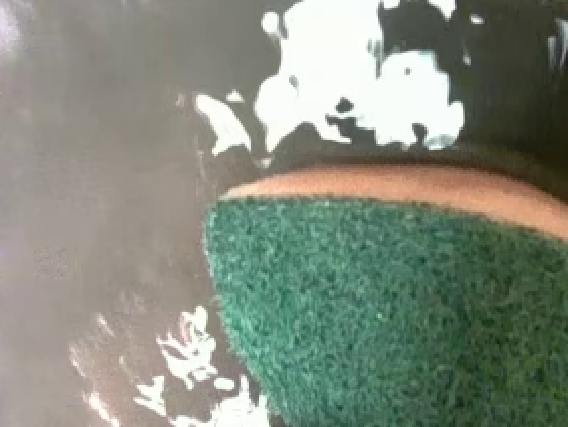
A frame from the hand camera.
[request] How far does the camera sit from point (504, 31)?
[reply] 82 mm
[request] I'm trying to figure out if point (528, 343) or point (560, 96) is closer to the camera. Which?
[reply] Point (528, 343)
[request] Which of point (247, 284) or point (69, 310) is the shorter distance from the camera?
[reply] Point (247, 284)
